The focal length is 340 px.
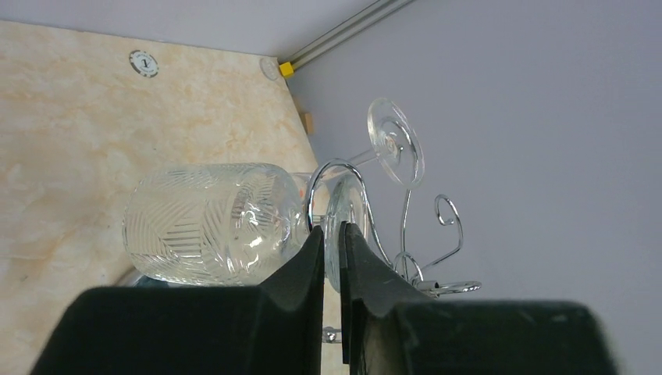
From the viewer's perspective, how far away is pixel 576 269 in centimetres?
65.3

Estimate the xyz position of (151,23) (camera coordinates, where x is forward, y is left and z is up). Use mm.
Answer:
(469, 259, 231)

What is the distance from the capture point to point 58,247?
13.37 inches

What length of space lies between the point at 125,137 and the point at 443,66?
573mm

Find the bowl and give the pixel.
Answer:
(144, 281)

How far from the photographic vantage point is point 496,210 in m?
0.696

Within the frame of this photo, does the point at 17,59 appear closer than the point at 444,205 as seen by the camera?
Yes

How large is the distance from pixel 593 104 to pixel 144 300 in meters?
0.732

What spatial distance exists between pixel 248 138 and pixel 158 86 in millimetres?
172

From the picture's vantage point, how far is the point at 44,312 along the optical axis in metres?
0.317

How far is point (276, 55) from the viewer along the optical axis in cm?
75.8

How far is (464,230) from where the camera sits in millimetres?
737

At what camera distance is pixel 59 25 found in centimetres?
39.8

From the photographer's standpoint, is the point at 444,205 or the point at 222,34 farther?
the point at 444,205

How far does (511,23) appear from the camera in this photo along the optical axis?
0.605 m

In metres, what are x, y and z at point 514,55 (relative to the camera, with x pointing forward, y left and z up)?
(0.614, -0.327, 0.243)

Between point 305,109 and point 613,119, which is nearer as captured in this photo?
point 613,119

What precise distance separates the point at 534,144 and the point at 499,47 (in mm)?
193
